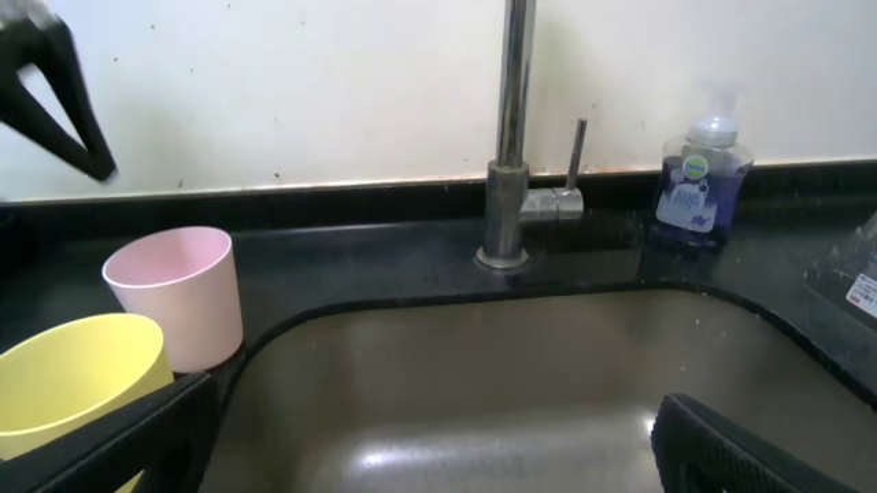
Query: Tell me whether the faucet sits left of the fingers.
Result: no
Query: How much left-right adjustment before the fingers are lined up with the pink cup @ (189, 254)? Roughly is fine.
Result: 187 mm left
Query: Which way, and how far, should the hand shift sideways to be centered on the yellow cup @ (89, 364)? Roughly is fine.
Result: 186 mm left
Query: From this vantage point, how far off is the pink cup @ (189, 254)? Roughly is fine.
Result: roughly 331 mm
